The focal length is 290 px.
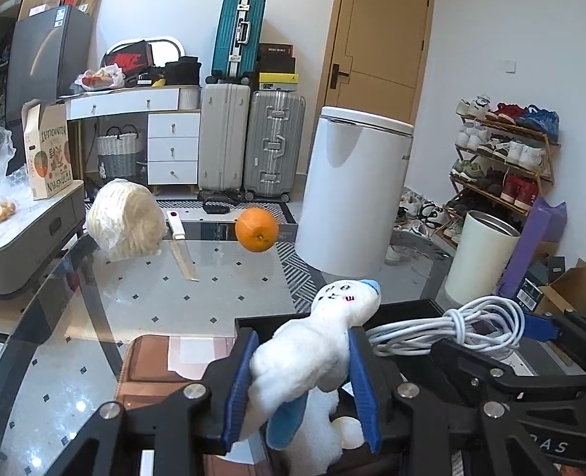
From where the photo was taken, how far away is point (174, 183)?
1802 mm

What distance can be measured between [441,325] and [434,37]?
2.820m

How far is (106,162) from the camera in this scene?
1674 millimetres

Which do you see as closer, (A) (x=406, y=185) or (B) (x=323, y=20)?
(B) (x=323, y=20)

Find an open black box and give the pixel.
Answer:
(257, 325)

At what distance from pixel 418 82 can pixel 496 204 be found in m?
1.417

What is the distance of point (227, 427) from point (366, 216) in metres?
0.341

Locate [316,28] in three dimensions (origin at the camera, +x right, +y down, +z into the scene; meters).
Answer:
(0.161, -1.640, 1.850)

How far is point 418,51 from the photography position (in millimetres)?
2047

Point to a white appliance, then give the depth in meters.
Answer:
(352, 191), 0.359 meters

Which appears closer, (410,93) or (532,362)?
(532,362)

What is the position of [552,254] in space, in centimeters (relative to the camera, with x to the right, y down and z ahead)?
(135.0, 5.5, 107.1)

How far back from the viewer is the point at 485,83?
1518 mm

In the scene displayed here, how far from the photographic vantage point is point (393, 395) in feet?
0.228

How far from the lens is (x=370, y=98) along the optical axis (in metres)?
2.214

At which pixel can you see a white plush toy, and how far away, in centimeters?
(304, 356), 9.4 centimeters

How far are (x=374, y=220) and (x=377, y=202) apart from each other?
0.026 metres

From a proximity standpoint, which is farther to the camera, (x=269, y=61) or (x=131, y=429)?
(x=269, y=61)

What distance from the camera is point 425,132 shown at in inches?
87.97

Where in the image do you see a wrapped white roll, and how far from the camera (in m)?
[125,218], 0.332 m

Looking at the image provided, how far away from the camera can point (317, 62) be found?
1.994 meters

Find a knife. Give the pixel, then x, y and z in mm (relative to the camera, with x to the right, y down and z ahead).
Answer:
(181, 247), at (-164, 13, 409)

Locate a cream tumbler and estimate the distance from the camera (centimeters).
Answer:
(481,257), 31.7 centimeters
